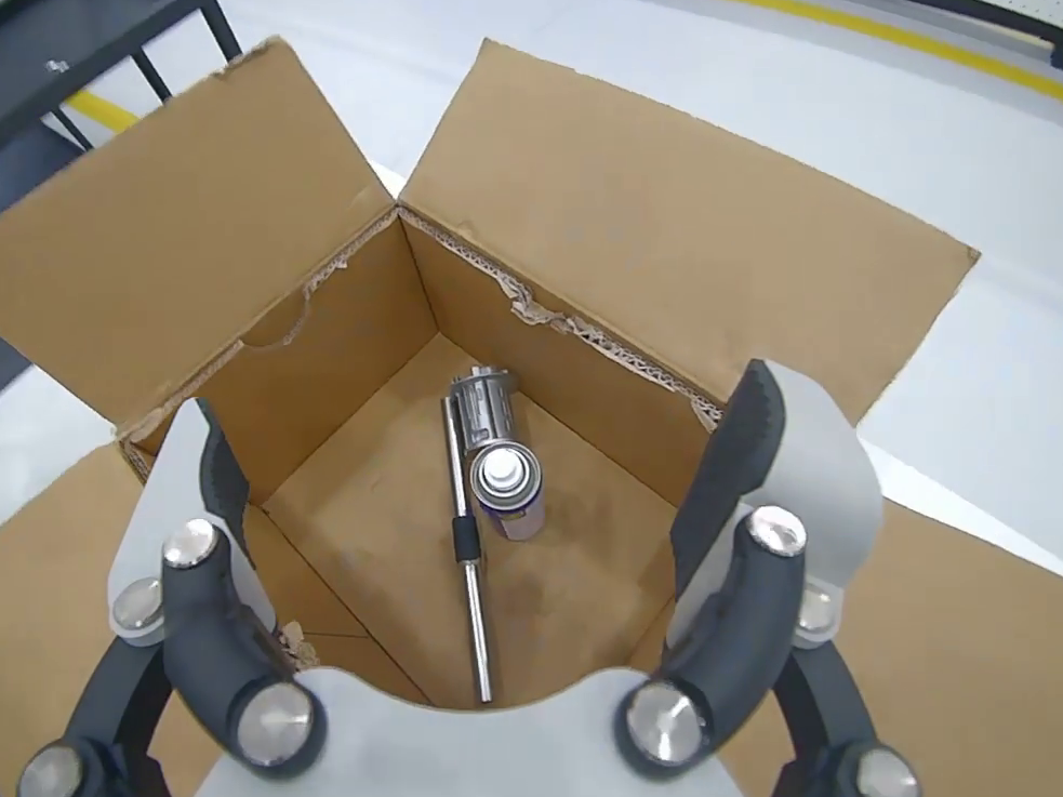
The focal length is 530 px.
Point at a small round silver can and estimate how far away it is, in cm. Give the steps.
Pixel: (507, 477)
Edges: (473, 493), (541, 489)
Size in pixels = √((541 - 473)² + (493 - 489)²) = 68 px
True size ≈ 3.9 cm
Depth = focal length × true size / size in pixels = 530 × 3.9 / 68 = 30.4 cm
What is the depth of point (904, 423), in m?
1.00
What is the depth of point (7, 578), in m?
0.26
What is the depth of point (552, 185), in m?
0.31
